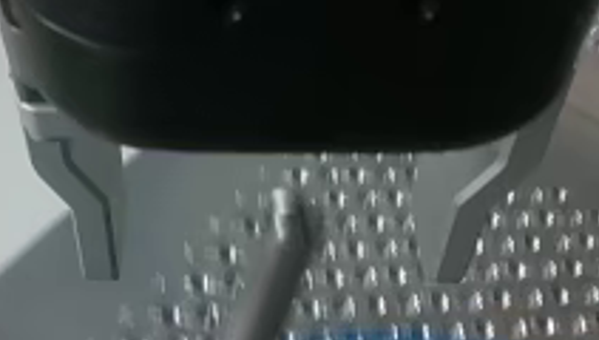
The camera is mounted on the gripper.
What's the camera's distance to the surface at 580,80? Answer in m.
0.499m from the camera.

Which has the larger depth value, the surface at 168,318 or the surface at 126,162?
The surface at 126,162 sits farther back.

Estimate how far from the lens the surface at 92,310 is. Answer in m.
0.312m, roughly.

